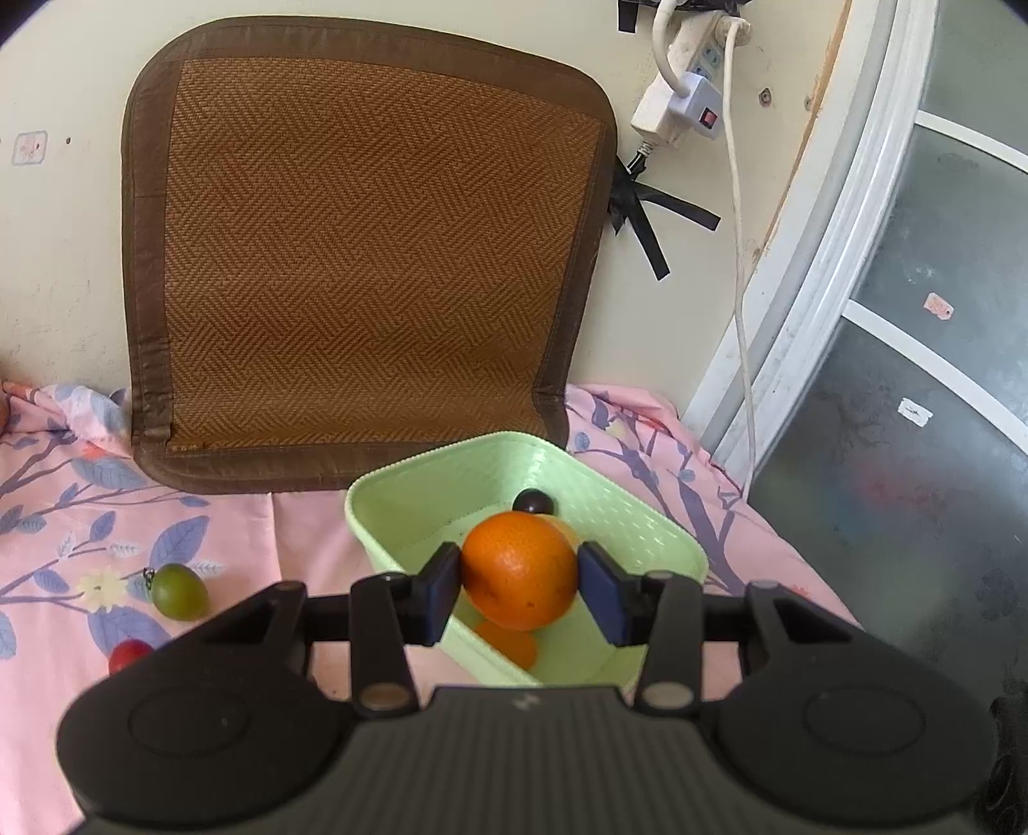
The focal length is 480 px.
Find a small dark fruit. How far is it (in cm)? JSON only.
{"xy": [537, 497], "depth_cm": 32.6}
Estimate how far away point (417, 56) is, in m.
0.241
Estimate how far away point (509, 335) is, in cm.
40.3
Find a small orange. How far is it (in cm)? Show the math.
Position in the image: (519, 566)
Edge pixels: (486, 520), (551, 622)
Span in pixels = sqrt((551 - 486)^2 + (622 - 520)^2) = 121 px
True span: about 3.7 cm
Distance from the camera = focal length * true span / span in pixels = 480 * 3.7 / 121 = 14.7 cm
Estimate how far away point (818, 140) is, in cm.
42.7
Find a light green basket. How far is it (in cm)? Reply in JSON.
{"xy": [405, 509], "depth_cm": 27.6}
